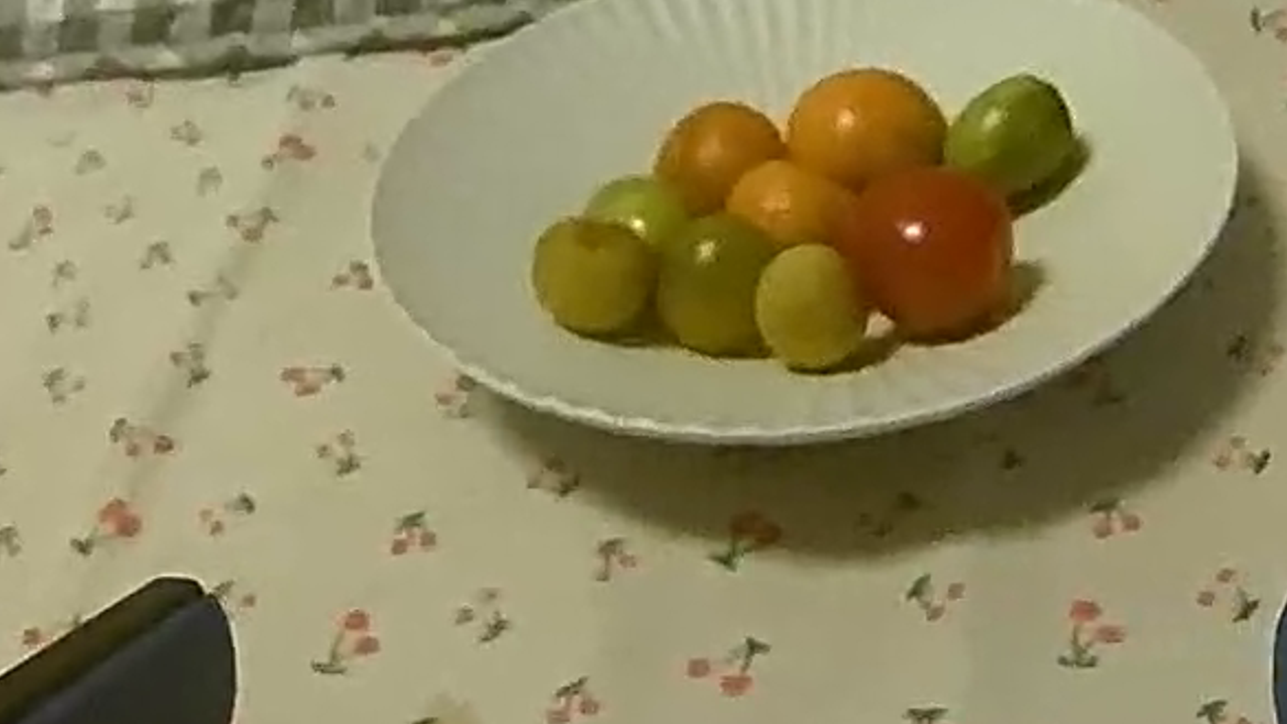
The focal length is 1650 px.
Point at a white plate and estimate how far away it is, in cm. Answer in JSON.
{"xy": [553, 111], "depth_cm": 44.9}
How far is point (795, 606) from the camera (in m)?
0.33
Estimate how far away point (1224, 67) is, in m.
0.46
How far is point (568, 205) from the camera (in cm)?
42.6
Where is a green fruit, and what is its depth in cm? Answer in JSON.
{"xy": [590, 269], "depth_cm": 37.4}
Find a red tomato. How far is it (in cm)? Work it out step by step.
Location: (931, 238)
Edge pixels: (927, 168), (927, 337)
Span in the image = 337 - 168 = 169 px
True span ≈ 3.8 cm
Distance from the camera = focal length × true span / span in the image = 1650 × 3.8 / 169 = 37.1 cm
